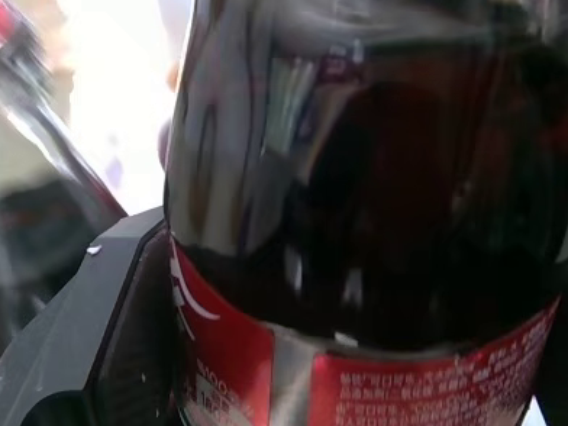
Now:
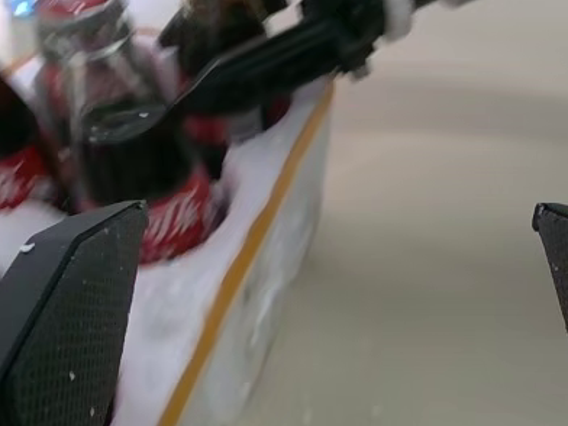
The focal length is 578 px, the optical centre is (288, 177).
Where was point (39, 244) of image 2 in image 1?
on the gripper
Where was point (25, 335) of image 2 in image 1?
on the gripper
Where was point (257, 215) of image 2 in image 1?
out of view
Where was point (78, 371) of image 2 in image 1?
on the gripper
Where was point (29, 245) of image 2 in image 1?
on the gripper
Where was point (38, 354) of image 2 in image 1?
on the gripper
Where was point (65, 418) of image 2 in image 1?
on the gripper
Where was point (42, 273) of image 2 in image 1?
on the gripper
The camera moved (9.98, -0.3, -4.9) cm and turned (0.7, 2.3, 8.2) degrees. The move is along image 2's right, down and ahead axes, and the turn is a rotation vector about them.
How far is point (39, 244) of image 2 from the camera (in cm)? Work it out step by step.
In image 1: it moves with the camera, so can't triangulate
Depth ≈ 7.6 cm
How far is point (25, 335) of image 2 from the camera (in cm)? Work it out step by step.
In image 1: it moves with the camera, so can't triangulate
Depth ≈ 6.1 cm
